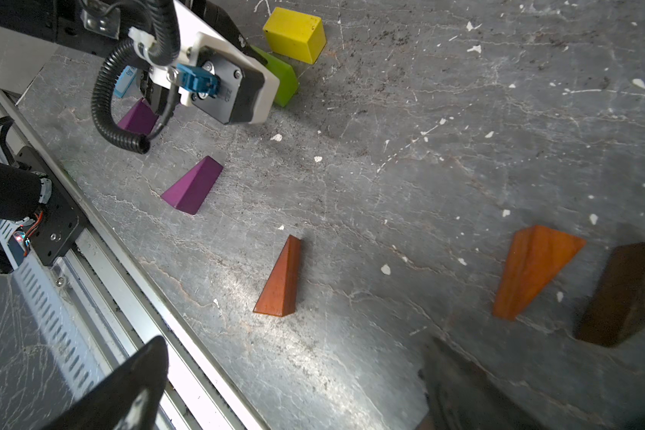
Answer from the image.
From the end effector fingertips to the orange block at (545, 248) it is 0.16 m.
